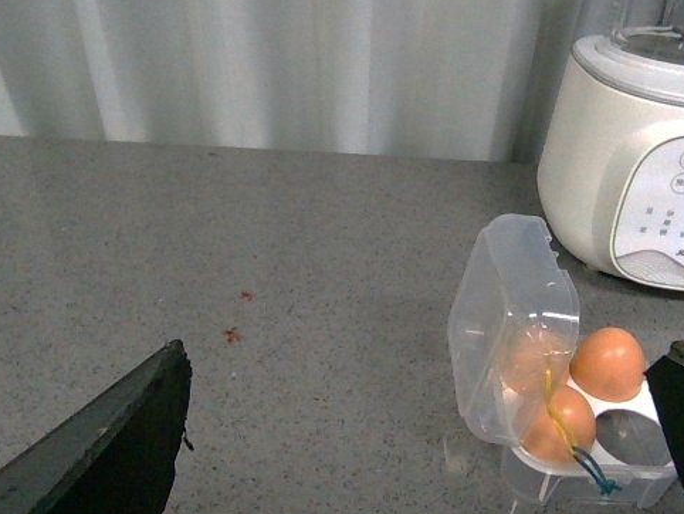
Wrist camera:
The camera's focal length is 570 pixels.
Query: Distance from camera: which is greater, point 317,135 or point 372,308? Use a full sentence.
Result: As for point 317,135 and point 372,308, the farther away is point 317,135.
Query: In this image, which is closer: point 224,179 or point 524,290? Use a full sentence.
Result: Between point 224,179 and point 524,290, the one that comes first in depth is point 524,290.
Query: Please determine whether point 253,223 is closer to the camera than point 145,122.
Result: Yes
Query: Calculate the distance from point 329,54 to point 253,223. Report lengths in cm. Use a full sentence.
Result: The distance of point 329,54 from point 253,223 is about 22.1 cm.
Query: Kindly provide the distance between point 224,179 and point 317,135. Report lengths in cm. Use a full sentence.
Result: distance from point 224,179 to point 317,135 is roughly 12.4 cm
